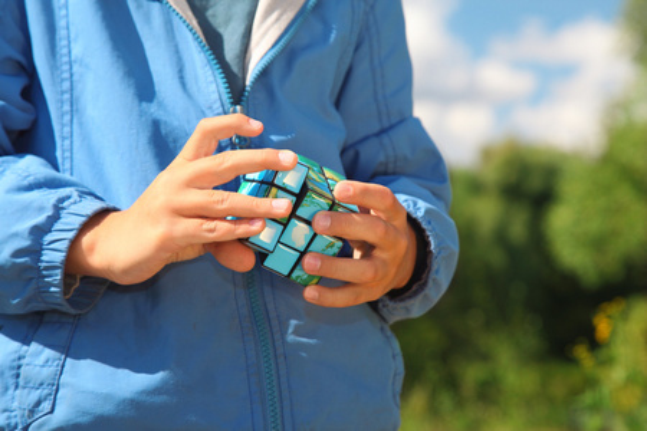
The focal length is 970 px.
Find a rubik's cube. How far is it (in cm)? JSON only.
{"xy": [299, 221], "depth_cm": 58.1}
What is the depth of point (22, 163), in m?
0.586
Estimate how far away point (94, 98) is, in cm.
61.9
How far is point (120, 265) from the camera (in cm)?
56.6
